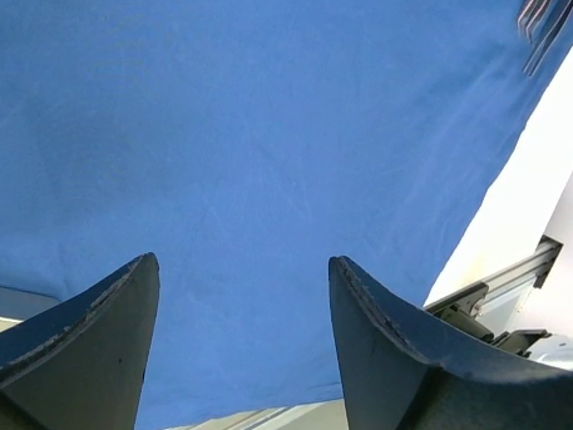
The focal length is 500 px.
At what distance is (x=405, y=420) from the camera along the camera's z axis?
74 mm

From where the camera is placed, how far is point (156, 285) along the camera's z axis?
5.81 inches

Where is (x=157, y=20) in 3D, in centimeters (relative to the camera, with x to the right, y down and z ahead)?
(-6.5, -9.8, 24.5)

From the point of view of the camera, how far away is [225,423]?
18.80 inches

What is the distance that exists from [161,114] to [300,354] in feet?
0.975

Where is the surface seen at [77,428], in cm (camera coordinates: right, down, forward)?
(-3.6, 3.7, 8.3)

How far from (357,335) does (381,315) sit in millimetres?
13

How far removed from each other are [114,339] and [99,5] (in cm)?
18.1

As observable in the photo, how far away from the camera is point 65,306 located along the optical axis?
0.099 metres

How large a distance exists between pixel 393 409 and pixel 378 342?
0.041 feet

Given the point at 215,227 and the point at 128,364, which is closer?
the point at 128,364

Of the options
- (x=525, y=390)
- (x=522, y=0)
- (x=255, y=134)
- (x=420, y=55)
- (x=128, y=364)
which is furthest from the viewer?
(x=522, y=0)

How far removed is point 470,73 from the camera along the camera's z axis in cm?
43.3

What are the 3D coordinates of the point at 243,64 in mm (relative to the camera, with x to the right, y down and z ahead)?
(-25, -89, 289)

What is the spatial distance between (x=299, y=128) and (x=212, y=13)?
0.105 m

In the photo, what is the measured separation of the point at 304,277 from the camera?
0.426 meters

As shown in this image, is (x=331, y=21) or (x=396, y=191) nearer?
(x=331, y=21)

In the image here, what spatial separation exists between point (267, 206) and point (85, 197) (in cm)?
13.3

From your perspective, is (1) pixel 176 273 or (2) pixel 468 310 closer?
(1) pixel 176 273

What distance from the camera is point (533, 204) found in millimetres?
692

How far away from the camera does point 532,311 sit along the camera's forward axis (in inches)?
35.62

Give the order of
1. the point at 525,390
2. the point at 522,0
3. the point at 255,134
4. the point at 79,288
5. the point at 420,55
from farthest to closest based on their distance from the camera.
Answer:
the point at 522,0, the point at 420,55, the point at 255,134, the point at 79,288, the point at 525,390

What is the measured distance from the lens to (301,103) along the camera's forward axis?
13.04 inches
